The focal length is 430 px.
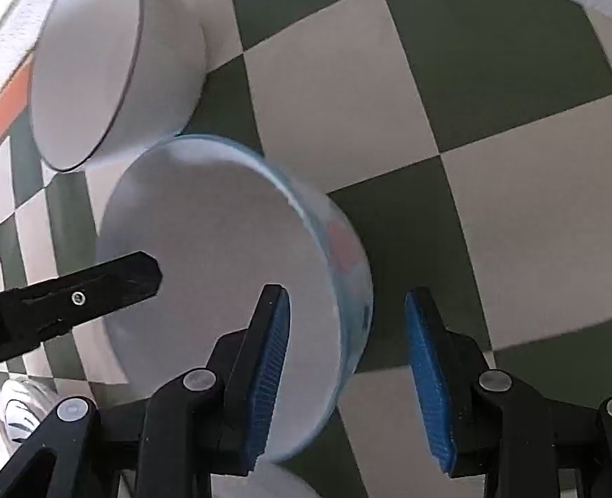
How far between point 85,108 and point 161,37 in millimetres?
81

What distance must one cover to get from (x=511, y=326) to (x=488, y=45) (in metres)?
0.108

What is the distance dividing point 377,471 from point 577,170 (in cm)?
16.0

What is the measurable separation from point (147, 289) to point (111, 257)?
0.021m

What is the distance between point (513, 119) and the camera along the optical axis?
13.9 centimetres

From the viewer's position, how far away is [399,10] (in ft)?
0.505

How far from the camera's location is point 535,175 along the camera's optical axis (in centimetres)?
13.9

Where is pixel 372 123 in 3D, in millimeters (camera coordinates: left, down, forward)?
(-26, -50, 167)

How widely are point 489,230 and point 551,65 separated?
0.219 ft

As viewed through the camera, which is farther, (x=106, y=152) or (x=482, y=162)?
(x=106, y=152)

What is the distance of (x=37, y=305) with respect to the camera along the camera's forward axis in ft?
0.383

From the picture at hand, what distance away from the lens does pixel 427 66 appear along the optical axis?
0.152m

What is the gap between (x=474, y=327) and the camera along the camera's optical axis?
0.516ft

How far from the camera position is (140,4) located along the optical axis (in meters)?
0.145

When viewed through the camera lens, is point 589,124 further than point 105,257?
No

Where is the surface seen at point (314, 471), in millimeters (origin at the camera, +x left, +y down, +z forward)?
(-2, 117, 206)

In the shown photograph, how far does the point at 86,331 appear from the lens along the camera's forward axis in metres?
0.291

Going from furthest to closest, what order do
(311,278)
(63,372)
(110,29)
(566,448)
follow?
(63,372) → (110,29) → (311,278) → (566,448)

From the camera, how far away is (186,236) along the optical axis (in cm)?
17.3

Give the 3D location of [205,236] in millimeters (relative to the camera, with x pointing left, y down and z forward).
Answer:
(42, -4, 175)

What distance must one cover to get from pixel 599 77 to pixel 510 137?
0.139ft

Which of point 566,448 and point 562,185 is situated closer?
point 566,448

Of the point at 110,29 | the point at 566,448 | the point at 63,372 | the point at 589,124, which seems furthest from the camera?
the point at 63,372
